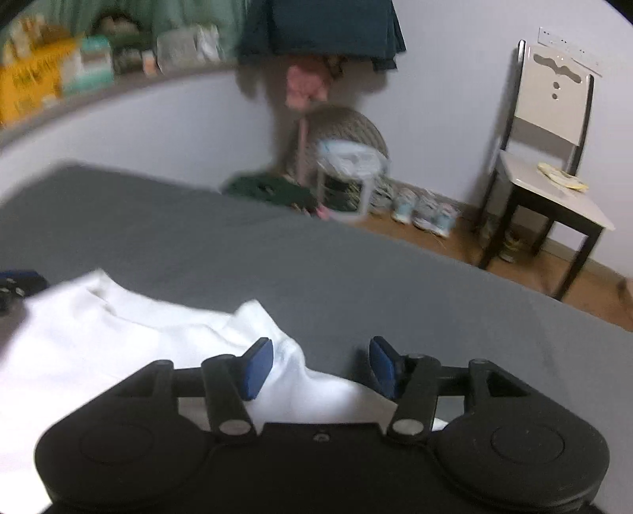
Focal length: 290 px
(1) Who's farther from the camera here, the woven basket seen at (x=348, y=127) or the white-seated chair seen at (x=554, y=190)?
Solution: The woven basket.
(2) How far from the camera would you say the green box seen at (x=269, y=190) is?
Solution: 90.7 cm.
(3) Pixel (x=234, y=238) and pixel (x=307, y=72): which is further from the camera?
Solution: Pixel (x=307, y=72).
